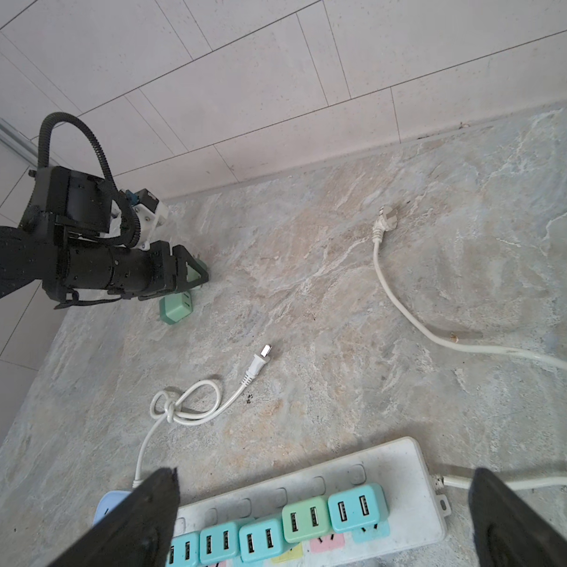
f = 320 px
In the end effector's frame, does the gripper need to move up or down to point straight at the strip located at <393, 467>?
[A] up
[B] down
B
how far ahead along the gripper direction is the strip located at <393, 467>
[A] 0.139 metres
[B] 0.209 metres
A
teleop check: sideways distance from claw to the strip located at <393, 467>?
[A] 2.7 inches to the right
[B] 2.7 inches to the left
A
